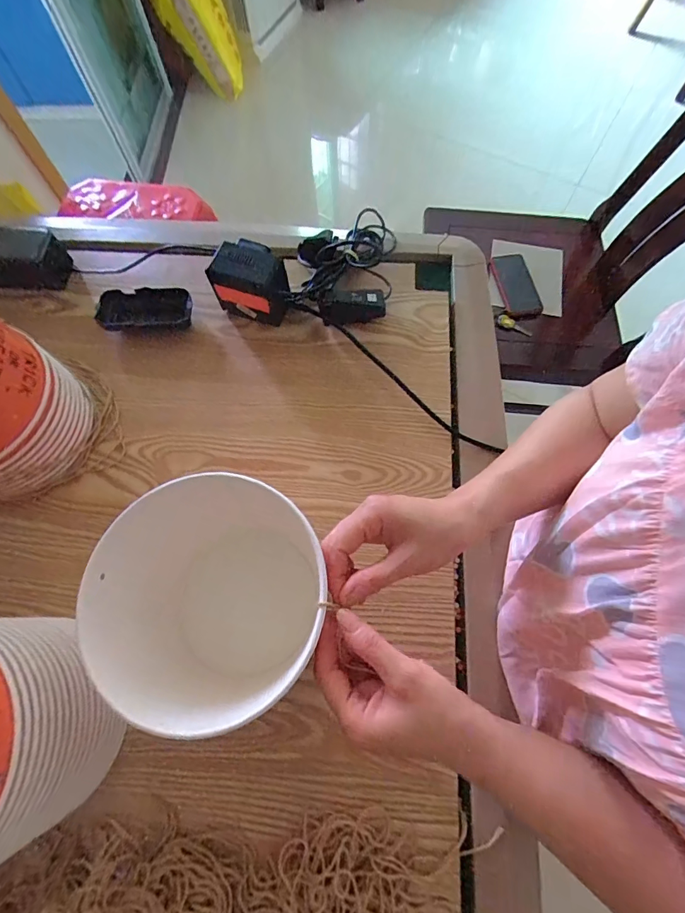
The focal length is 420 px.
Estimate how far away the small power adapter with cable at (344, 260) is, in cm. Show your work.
Edge pixels: (364, 208), (364, 323)
Physical span ~ 14.2 cm
Span in pixels = 323 - 208 = 115 px
Depth = focal length * physical span / span in pixels = 420 * 14.2 / 115 = 51.9 cm
